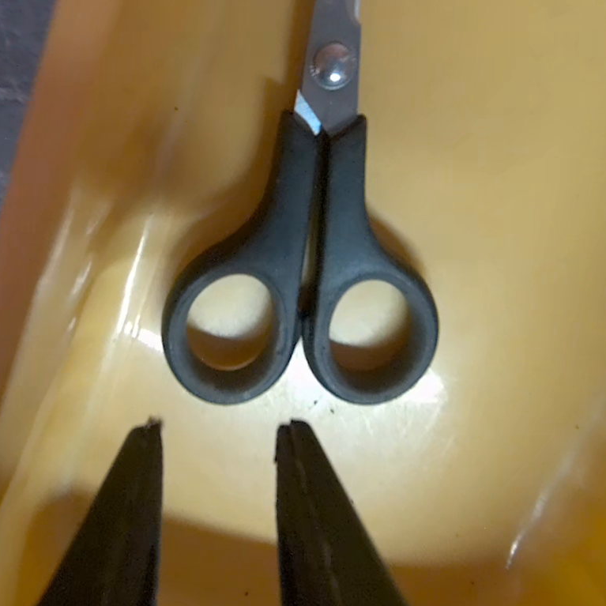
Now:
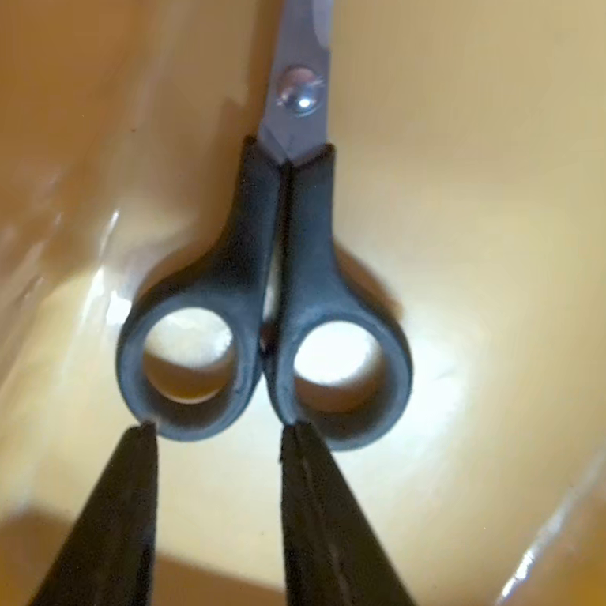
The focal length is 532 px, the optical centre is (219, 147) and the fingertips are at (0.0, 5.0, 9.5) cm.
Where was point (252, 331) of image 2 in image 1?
[292, 294]
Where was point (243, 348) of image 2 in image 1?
[284, 309]
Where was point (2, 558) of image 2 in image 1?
[47, 540]
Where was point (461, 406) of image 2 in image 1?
[479, 356]
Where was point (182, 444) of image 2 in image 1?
[226, 408]
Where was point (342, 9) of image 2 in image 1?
out of view
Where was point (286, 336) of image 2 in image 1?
[323, 297]
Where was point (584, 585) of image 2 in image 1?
[593, 520]
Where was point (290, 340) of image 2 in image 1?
[326, 301]
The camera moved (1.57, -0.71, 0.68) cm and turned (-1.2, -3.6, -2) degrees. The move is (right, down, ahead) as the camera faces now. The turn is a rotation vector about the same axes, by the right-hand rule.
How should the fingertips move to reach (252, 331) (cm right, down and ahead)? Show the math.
Same point in image 1: (292, 294)
Lens distortion: small
Corrected for the turn = (292, 294) rotated by (1.2, 3.6, 2) degrees = (321, 287)
Disparity in x = 321 - 252 = 69 px
Pixels from centre = 321 - 219 = 102 px
Depth = (focal length * move right - pixels from centre * move ahead) / disparity = (532 * 1.57 - 102 * 0.68) / 69 = (835.24 - 69.36) / 69 = 765.88 / 69 = 11.1 cm
Right of the camera ~ 0.7 cm
Down from the camera ~ 3.6 cm
Offset = (right, down, depth) - fingertips = (0.7, 3.6, 11.1) - (0.0, 5.0, 9.5) = (0.7, -1.4, 1.6) cm
Between the fingers? no
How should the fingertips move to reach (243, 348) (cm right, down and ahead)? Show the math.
Same point in image 1: (284, 309)
Lens distortion: small
Corrected for the turn = (284, 309) rotated by (1.2, 3.6, 2) degrees = (312, 301)
Disparity in x = 312 - 243 = 69 px
Pixels from centre = 312 - 219 = 93 px
Depth = (focal length * move right - pixels from centre * move ahead) / disparity = (532 * 1.57 - 93 * 0.68) / 69 = (835.24 - 63.24) / 69 = 772 / 69 = 11.2 cm
Right of the camera ~ 0.5 cm
Down from the camera ~ 4.0 cm
Offset = (right, down, depth) - fingertips = (0.5, 4.0, 11.2) - (0.0, 5.0, 9.5) = (0.5, -1.0, 1.7) cm
Between the fingers? no
